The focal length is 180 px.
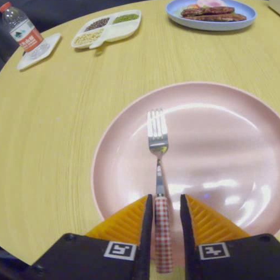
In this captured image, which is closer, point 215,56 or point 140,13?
point 215,56

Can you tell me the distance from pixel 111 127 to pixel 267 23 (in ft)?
1.400

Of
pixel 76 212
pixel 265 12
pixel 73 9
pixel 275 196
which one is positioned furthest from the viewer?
pixel 73 9

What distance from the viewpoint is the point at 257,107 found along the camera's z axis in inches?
5.87

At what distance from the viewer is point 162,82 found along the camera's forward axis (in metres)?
0.223

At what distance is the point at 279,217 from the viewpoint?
0.359ft

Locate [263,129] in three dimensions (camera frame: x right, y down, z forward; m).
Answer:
(0.126, -0.010, 0.148)

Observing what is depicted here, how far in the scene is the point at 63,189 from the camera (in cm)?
20.0

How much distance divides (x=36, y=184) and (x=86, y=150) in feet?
0.348

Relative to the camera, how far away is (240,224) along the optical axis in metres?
0.126

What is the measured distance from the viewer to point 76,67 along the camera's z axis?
291mm

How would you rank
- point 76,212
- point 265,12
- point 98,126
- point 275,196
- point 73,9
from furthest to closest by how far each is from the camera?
point 73,9
point 265,12
point 98,126
point 76,212
point 275,196

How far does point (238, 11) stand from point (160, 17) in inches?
7.64

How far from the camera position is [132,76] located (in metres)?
0.242

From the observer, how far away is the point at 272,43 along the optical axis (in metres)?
0.206

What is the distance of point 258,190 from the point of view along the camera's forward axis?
0.134 meters

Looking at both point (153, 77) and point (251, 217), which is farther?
point (153, 77)

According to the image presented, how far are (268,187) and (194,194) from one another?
0.074 m

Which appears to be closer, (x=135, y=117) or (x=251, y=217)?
(x=251, y=217)

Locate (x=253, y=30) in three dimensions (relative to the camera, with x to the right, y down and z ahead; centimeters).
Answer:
(21.9, -25.2, 22.9)

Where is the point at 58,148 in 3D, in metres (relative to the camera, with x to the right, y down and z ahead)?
(-0.114, 0.017, 0.225)

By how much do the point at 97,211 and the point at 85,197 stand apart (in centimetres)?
2.4

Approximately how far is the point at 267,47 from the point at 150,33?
0.226 metres
